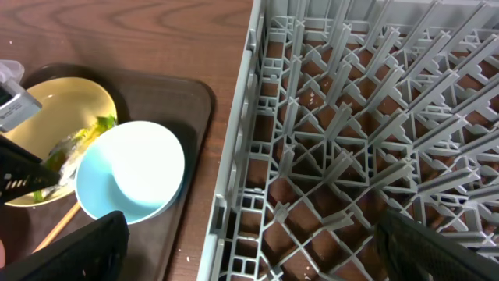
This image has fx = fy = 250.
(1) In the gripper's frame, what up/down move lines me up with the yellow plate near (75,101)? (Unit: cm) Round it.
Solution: Down by 3 centimeters.
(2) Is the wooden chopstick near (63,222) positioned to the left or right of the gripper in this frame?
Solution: Left.
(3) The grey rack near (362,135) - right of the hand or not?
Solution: Yes.
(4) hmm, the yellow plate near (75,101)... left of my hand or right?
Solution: Left.
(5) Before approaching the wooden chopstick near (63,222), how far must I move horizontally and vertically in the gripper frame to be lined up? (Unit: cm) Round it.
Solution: Left by 22 centimeters, down by 15 centimeters.
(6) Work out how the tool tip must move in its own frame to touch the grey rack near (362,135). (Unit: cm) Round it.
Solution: Right by 14 centimeters, down by 5 centimeters, forward by 22 centimeters.
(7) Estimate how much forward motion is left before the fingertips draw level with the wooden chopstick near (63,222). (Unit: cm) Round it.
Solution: 16 centimeters.
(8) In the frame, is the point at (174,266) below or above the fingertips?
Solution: Below.
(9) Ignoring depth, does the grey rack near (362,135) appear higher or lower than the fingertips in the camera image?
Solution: Higher.
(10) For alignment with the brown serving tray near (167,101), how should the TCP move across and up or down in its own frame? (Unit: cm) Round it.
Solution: Left by 12 centimeters, down by 3 centimeters.
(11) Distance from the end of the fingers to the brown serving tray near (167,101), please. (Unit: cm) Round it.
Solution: 31 centimeters.
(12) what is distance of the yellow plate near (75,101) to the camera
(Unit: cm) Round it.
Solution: 37 centimeters.
